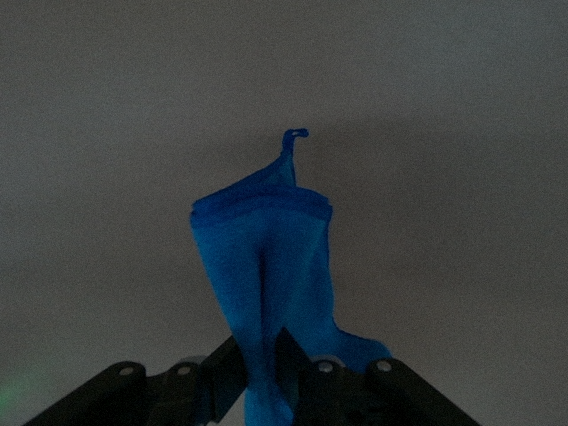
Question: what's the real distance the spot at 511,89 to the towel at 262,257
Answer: 0.252 m

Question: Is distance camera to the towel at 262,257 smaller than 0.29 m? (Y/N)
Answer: Y

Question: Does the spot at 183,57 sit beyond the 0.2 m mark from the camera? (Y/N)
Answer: Y

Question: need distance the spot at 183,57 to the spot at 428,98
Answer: 0.235 m

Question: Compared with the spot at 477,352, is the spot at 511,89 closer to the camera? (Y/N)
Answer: Y

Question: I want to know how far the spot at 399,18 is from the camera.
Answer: 0.271 m

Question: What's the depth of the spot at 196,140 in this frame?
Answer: 0.367 m

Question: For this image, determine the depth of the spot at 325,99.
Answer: 0.311 m

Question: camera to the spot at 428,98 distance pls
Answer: 0.285 m

